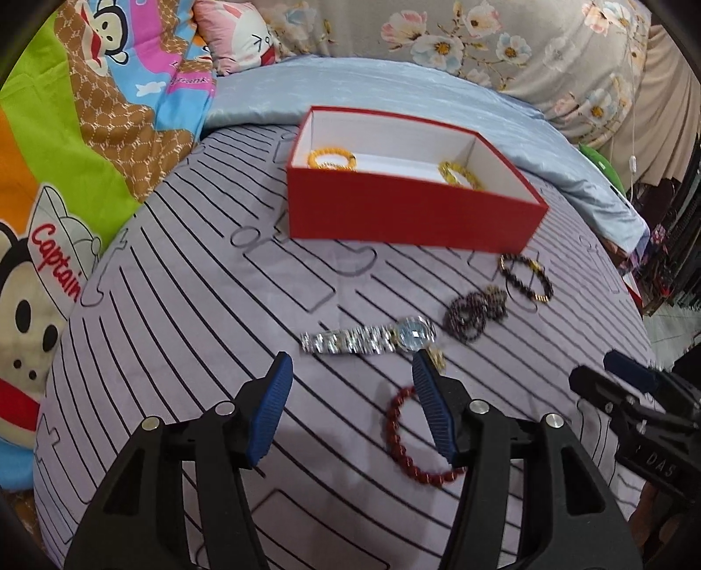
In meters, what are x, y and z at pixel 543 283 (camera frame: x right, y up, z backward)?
(0.194, 0.002, -0.220)

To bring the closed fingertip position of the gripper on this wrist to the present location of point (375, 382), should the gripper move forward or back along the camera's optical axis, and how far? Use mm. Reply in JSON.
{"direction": "forward", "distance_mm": 23}

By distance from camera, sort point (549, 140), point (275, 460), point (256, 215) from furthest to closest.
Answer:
1. point (549, 140)
2. point (256, 215)
3. point (275, 460)

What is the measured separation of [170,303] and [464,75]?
1.31 metres

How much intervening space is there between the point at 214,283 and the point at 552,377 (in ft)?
0.89

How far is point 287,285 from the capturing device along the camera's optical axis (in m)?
0.19

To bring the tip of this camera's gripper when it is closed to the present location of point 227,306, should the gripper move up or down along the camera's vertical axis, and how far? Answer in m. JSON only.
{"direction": "up", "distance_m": 0.020}

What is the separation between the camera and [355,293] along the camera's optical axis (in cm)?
19.2

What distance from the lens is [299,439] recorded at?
12.7 centimetres

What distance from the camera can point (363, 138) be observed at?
31.3 centimetres

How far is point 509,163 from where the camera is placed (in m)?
0.24

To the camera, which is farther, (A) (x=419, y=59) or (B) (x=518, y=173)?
(A) (x=419, y=59)

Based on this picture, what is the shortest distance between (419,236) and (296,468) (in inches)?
7.55

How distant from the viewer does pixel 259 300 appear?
0.585 feet

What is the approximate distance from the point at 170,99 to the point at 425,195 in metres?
0.50

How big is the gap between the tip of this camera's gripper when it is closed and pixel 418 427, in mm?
63

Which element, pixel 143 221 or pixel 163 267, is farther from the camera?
pixel 143 221

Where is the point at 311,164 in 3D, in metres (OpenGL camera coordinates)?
(-0.046, 0.142, -0.293)

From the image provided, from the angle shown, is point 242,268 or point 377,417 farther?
point 242,268

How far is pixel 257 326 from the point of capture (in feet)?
0.55

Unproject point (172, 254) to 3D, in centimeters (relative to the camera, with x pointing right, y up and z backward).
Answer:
(-15.1, 2.6, -19.2)

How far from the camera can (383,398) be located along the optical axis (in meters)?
0.15

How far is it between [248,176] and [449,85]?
36.45 inches

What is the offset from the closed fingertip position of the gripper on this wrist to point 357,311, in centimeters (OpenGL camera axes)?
(0.5, 1.7, -5.3)

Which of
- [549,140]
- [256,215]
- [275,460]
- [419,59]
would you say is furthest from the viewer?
[419,59]

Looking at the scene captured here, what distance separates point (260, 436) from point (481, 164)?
1.210 feet

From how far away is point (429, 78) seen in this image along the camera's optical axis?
0.77 m
